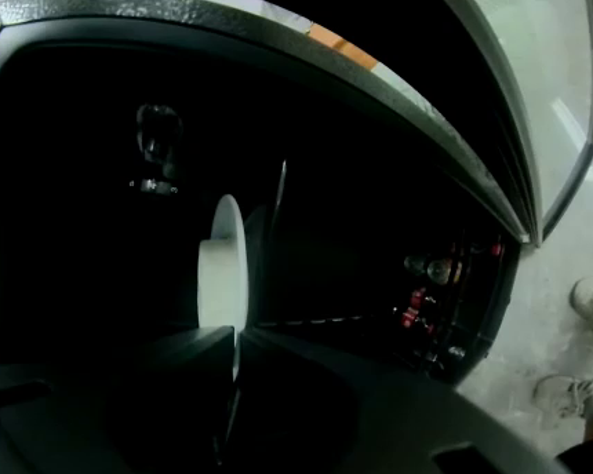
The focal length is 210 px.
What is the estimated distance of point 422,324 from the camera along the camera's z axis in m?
0.542

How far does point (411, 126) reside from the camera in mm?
122

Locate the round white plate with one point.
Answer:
(219, 266)

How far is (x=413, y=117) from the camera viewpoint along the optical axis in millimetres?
120

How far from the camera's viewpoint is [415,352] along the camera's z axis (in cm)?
46.5

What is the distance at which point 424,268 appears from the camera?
501mm

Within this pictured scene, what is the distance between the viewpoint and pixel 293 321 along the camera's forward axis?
485 millimetres

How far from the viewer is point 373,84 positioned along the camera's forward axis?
0.099 meters
